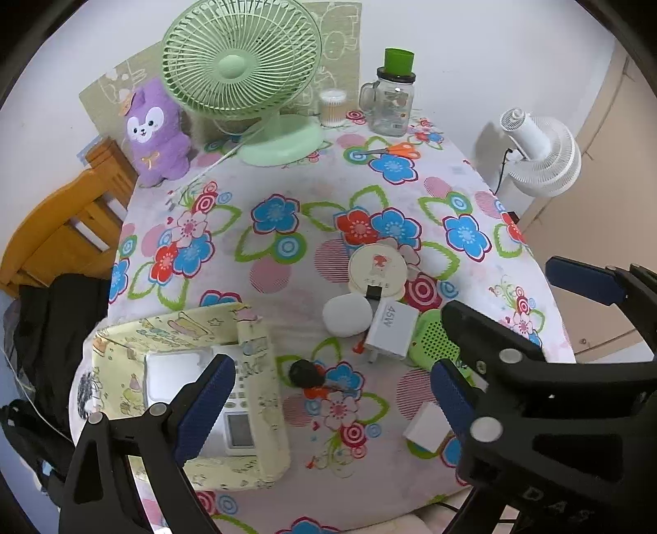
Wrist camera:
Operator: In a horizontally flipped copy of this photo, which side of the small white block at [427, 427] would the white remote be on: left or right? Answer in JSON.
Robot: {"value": "right"}
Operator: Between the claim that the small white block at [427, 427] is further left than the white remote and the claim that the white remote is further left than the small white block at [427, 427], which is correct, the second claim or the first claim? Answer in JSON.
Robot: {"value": "the second claim"}
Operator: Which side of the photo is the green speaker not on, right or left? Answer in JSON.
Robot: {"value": "left"}
